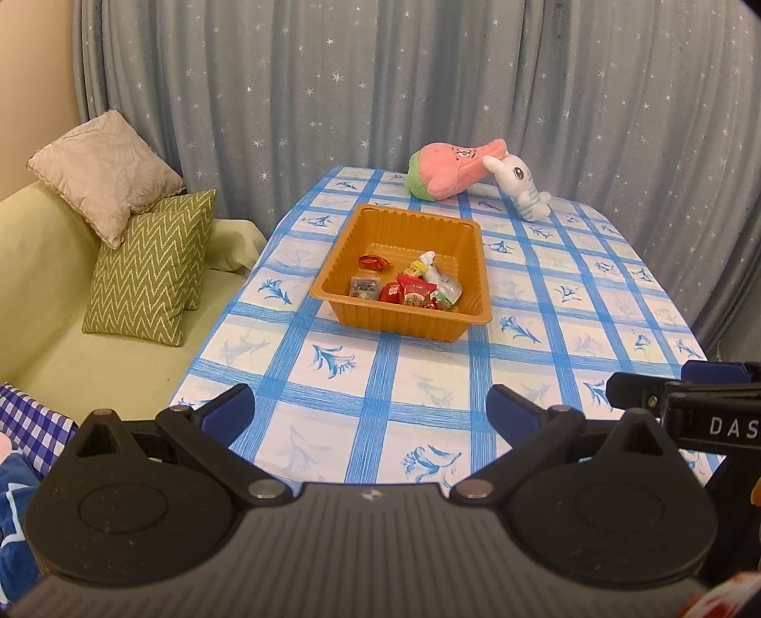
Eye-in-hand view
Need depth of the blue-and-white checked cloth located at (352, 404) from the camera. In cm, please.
about 36.9 cm
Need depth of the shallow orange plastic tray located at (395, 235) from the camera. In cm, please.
about 61.7 cm
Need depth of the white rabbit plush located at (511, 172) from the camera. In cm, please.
about 69.5 cm
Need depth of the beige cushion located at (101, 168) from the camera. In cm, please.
about 78.2 cm
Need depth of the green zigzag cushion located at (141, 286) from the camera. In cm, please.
about 81.3 cm
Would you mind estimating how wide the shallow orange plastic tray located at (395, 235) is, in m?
about 0.215 m
